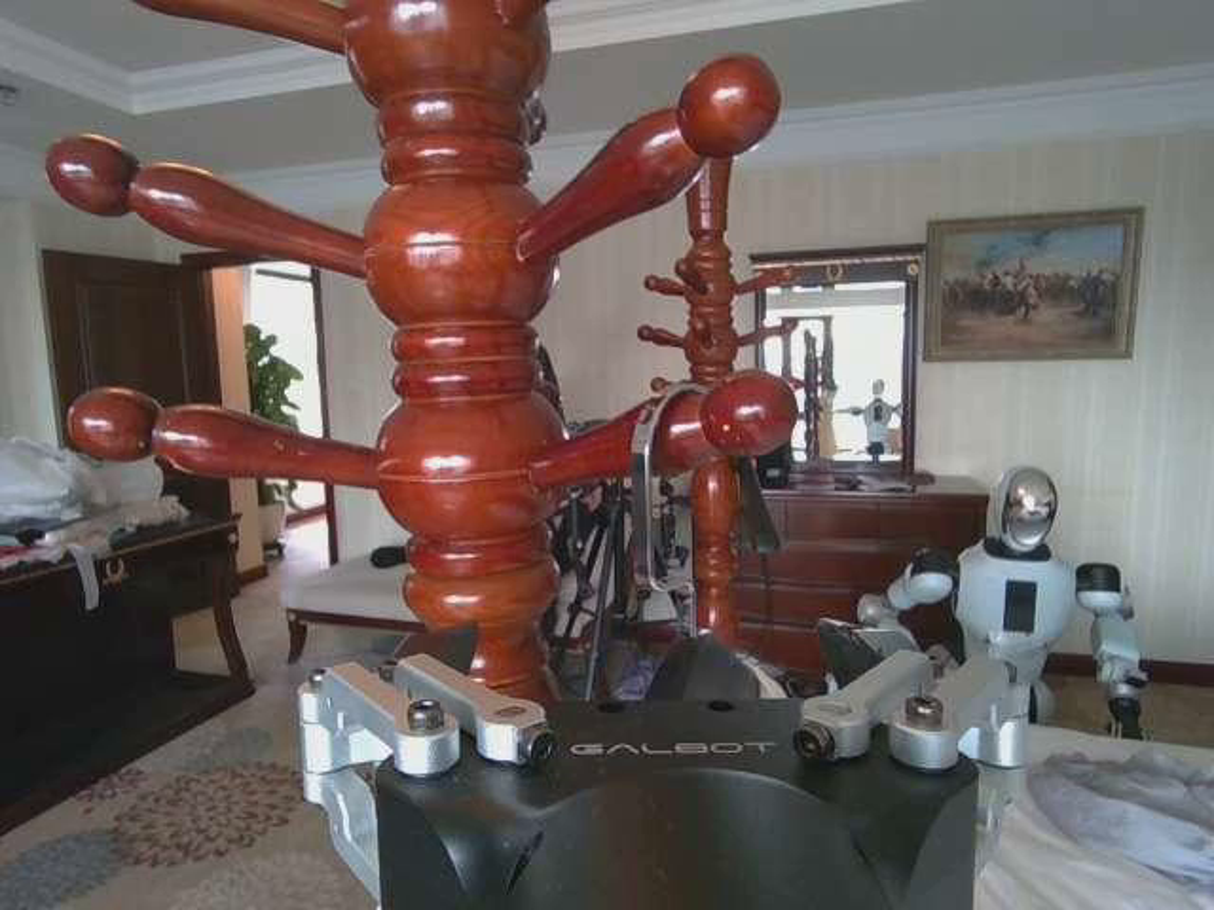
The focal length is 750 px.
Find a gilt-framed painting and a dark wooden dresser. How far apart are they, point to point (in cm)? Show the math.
Gilt-framed painting: at (1021, 285), depth: about 316.0 cm
Dark wooden dresser: at (848, 541), depth: about 304.0 cm
Offset in the image plane: about 132.8 cm
Depth offset = 316.0 - 304.0 = 12.0 cm
Distance = sqrt(offset in the image plane^2 + depth offset^2) = sqrt(132.8^2 + 12.0^2) = 133.3 cm
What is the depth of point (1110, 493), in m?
3.190
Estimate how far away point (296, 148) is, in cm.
364.1
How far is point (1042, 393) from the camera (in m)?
3.205
